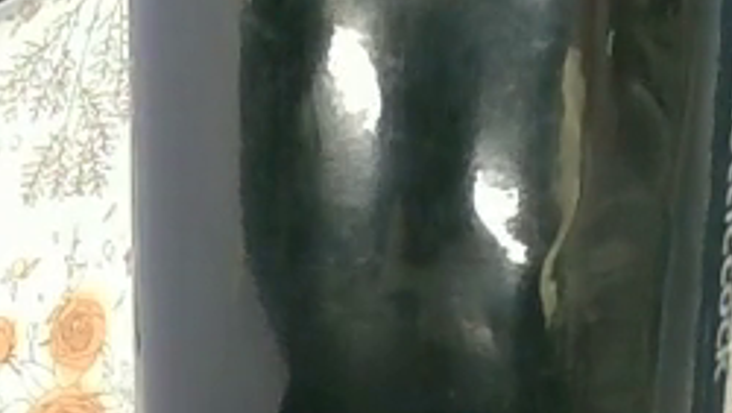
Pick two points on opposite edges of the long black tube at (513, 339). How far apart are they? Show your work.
Physical size ≈ 5.9 cm
Edge pixels: (139, 339), (730, 339)
Size in pixels = 730 - 139 = 591 px
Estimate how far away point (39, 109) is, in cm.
46.7
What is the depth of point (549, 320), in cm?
10.0
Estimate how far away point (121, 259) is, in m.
0.431
